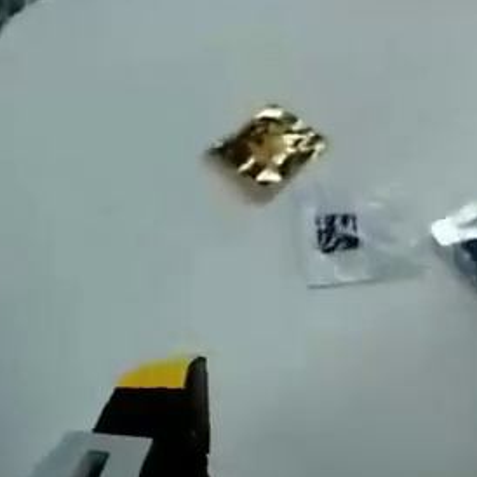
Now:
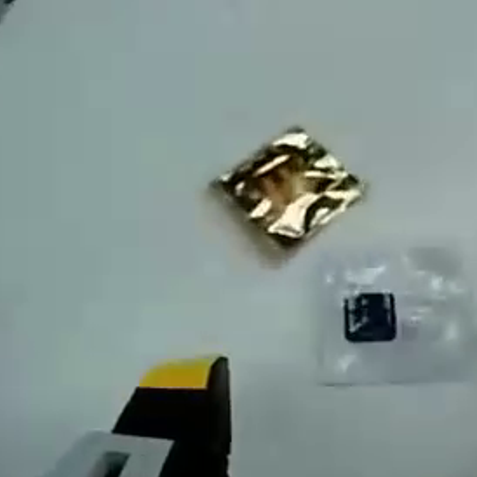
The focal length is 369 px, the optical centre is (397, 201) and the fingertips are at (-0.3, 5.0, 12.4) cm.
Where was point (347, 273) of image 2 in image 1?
[318, 203]
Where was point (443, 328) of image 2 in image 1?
[397, 237]
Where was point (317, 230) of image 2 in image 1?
[293, 175]
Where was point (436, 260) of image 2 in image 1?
[389, 190]
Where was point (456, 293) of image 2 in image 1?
[408, 212]
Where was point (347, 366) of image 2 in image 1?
[321, 270]
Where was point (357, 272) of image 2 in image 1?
[326, 202]
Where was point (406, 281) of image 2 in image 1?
[365, 206]
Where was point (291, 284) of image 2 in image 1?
[274, 216]
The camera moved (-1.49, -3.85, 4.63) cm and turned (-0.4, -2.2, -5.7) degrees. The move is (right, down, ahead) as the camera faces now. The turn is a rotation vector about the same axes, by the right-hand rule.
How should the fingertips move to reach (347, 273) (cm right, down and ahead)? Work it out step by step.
Match in image 1: (318, 203)
Lens distortion: small
Without the rotation = (318, 203) rotated by (0.4, 2.2, 5.7) degrees = (333, 193)
Disparity in y = 193 - 273 = -80 px
Pixels from centre = 193 - 201 = -8 px
Depth = (focal length * move down - pixels from centre * move ahead) / disparity = (369 * (-3.85) - (-8) * 4.63) / (-80) = (-1420.65 - (-37.04)) / (-80) = -1383.61 / (-80) = 17.3 cm
Right of the camera = (x - centre x) * depth / focal length = (347 - 397) * 17.3 / 369 = -2.3 cm
Down from the camera = (y - centre y) * depth / focal length = (273 - 201) * 17.3 / 369 = 3.4 cm
From the fingertips = (right, down, depth) - fingertips = (-2.3, 3.4, 17.3) - (-0.3, 5.0, 12.4) = (-2.0, -1.6, 4.9) cm
Between the fingers? no
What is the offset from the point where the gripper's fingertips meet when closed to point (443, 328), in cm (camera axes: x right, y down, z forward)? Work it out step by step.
Match in image 1: (397, 237)
Lens distortion: small
Without the rotation = (397, 237) rotated by (0.4, 2.2, 5.7) degrees = (408, 235)
Disparity in y = 235 - 328 = -93 px
Pixels from centre = 235 - 201 = 34 px
Depth = (focal length * move down - pixels from centre * move ahead) / disparity = (369 * (-3.85) - 34 * 4.63) / (-93) = (-1420.65 - 157.42) / (-93) = -1578.07 / (-93) = 17.0 cm
Right of the camera ~ 2.2 cm
Down from the camera ~ 6.1 cm
From the fingertips = (right, down, depth) - fingertips = (2.2, 6.1, 17.0) - (-0.3, 5.0, 12.4) = (2.5, 1.1, 4.6) cm
Between the fingers? no
